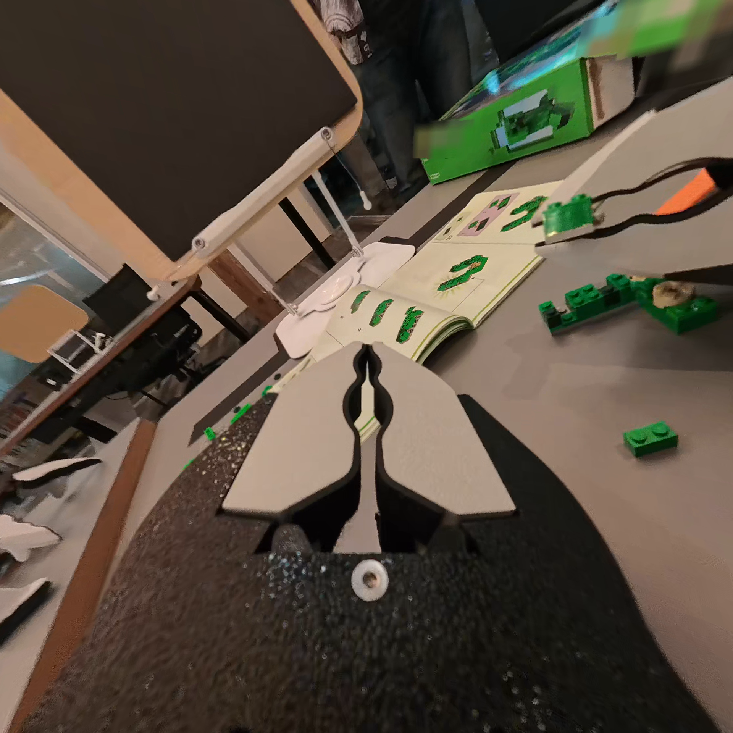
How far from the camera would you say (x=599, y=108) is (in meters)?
0.33

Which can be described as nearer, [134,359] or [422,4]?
[422,4]

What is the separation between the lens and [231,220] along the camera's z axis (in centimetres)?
34.5

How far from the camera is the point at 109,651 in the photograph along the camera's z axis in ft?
0.15

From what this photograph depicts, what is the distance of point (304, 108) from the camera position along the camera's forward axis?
1.150 ft

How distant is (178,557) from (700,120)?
0.21 m

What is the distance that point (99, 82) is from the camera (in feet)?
1.02

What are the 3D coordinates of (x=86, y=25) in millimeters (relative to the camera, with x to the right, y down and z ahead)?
(-273, -333, 299)

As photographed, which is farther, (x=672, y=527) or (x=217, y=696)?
(x=672, y=527)

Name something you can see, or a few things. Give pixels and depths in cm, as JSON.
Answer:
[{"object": "open instruction booklet", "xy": [456, 285], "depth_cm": 30.1}, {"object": "partly built green assembly", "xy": [598, 302], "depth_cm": 18.7}, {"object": "grey table", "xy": [603, 496], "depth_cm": 13.6}, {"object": "green set box", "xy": [515, 131], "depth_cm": 39.4}, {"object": "loose green two-stud plate", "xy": [650, 438], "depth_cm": 13.2}]

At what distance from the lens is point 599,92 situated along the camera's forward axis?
32.4cm

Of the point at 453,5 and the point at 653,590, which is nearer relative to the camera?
the point at 653,590

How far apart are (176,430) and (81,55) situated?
448mm

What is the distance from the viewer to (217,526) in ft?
0.20

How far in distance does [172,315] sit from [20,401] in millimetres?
3510

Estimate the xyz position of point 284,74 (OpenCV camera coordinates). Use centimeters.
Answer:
(-9.1, -32.4, 34.1)

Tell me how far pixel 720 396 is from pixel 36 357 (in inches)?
84.14

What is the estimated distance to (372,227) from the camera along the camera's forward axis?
3.00m
